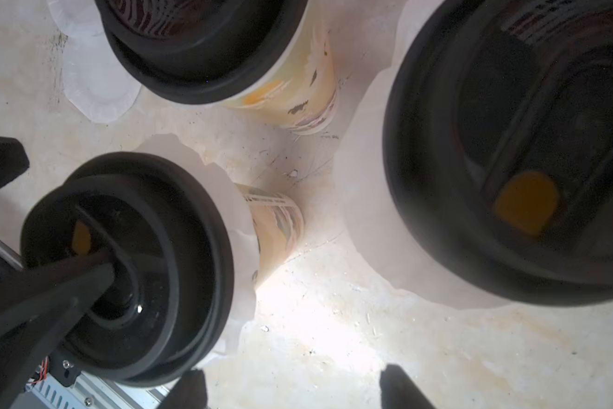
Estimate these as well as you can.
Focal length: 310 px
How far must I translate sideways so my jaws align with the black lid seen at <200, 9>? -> Left 3.0 cm.
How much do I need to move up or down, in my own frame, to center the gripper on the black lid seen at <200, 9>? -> Up 9.9 cm.
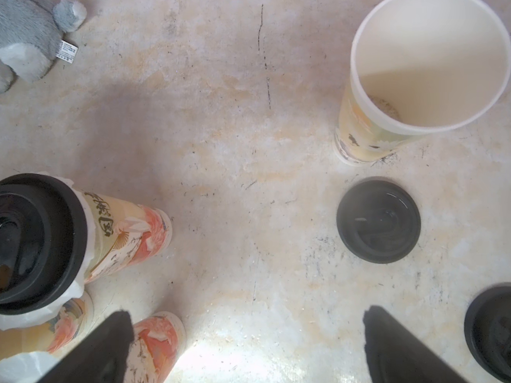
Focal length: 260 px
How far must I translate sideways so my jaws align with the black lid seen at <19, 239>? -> Left 14.7 cm.
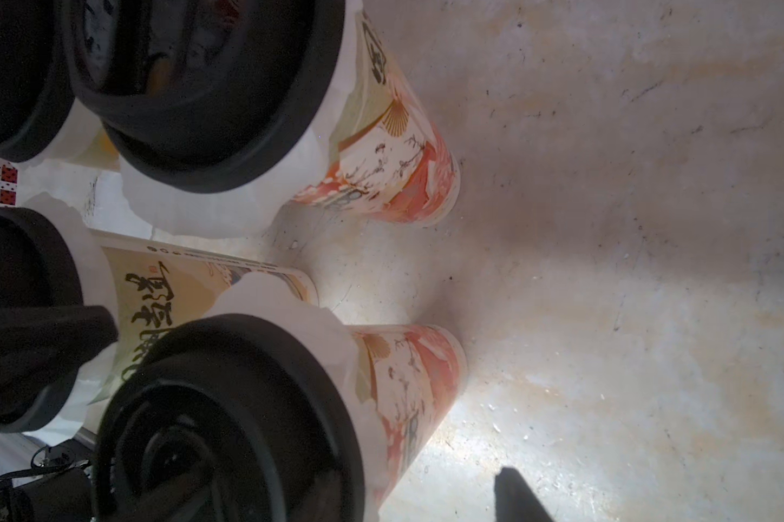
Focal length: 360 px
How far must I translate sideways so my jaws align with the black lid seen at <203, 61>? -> Left 5.1 cm.
